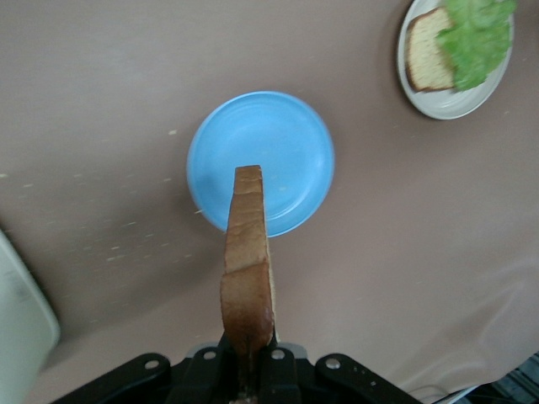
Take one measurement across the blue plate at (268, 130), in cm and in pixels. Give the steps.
Actual size ≈ 20.4 cm
Opposite edges: (189, 154), (333, 170)
Size in the image = √((333 - 189)² + (170 - 154)²) = 145 px
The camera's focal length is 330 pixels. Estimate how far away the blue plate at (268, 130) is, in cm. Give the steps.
Depth = focal length × actual size / size in the image = 330 × 20.4 / 145 = 46.4 cm
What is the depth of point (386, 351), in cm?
65.7
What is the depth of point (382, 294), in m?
0.61
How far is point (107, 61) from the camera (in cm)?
37.0
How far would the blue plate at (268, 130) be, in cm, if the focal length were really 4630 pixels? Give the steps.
Depth = focal length × actual size / size in the image = 4630 × 20.4 / 145 = 651.4 cm
